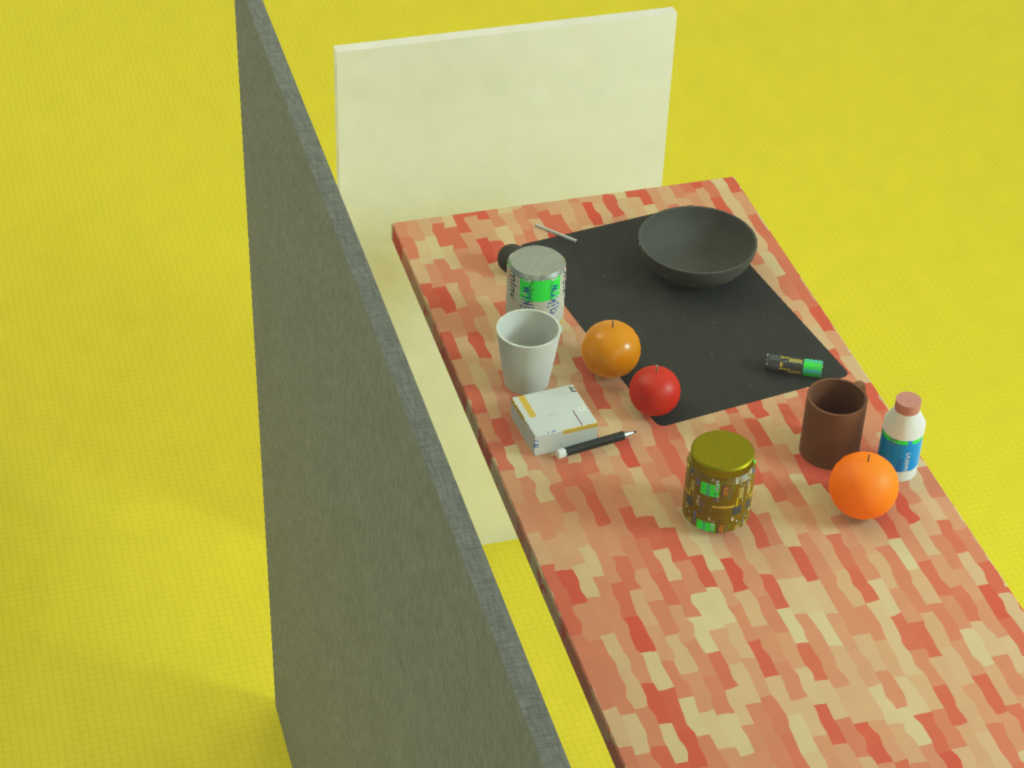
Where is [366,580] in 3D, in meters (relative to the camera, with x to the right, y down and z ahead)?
(-0.160, 0.216, 2.305)

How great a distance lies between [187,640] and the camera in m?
3.535

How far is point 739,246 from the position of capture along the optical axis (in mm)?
2827

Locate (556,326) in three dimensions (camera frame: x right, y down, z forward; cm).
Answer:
(5.5, -7.1, 258.3)

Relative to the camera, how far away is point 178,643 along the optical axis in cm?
352.9

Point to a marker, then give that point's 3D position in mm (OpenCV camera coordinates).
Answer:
[593,444], at (98, 73, 2517)

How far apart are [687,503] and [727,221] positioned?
1.867ft

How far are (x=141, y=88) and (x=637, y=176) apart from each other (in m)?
1.956

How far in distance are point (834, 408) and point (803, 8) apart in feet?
9.798

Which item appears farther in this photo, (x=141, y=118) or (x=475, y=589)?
(x=141, y=118)

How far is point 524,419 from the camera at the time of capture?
2.518 metres

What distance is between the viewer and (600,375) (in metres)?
2.615

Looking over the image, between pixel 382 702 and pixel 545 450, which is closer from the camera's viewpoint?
pixel 382 702

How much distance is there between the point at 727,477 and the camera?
2.359 metres

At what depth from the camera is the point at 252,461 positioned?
389.9 cm

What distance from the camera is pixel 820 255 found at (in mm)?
4479

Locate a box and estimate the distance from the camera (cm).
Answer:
(553, 419), 251.8 cm

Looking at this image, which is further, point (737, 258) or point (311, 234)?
point (737, 258)

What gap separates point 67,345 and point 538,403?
6.093 ft
